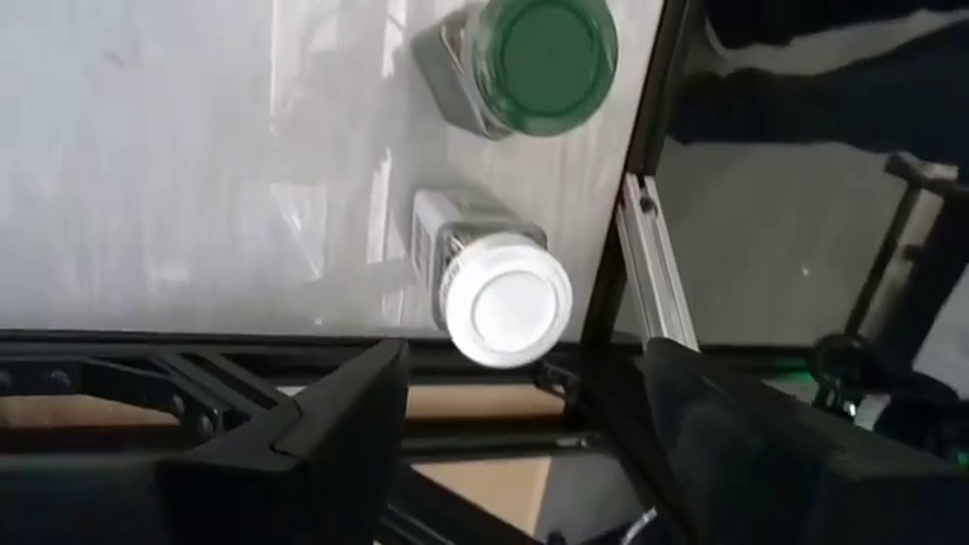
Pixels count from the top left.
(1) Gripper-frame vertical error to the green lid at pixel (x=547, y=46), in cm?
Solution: up: 7.0 centimeters
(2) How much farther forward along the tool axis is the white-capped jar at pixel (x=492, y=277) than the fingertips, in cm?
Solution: around 5.4 centimeters
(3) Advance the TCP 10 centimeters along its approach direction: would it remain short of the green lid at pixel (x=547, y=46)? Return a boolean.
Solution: false
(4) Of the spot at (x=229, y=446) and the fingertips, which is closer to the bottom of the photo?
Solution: the spot at (x=229, y=446)
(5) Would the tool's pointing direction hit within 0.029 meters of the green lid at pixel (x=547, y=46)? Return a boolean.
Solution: false
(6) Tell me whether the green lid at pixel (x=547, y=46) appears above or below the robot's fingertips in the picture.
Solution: above
